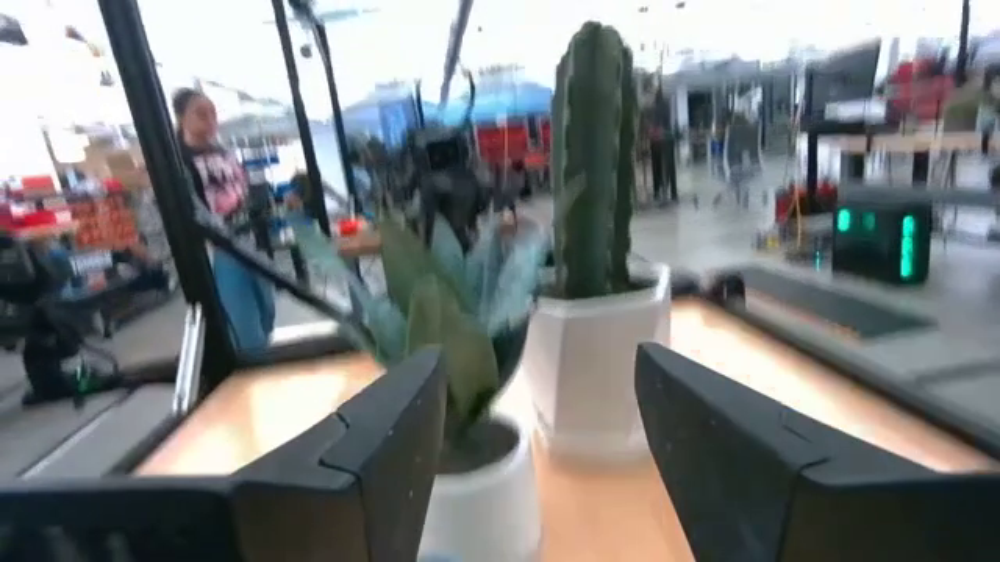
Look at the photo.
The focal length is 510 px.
### How far does the arm still need to advance before the fingertips are even with the round white pot seen at column 485, row 512? Tell me briefly.
Approximately 0.140 m.

### alignment move for the round white pot seen at column 485, row 512? Tell me briefly.
I'd say 0.017 m to the left and 0.184 m down.

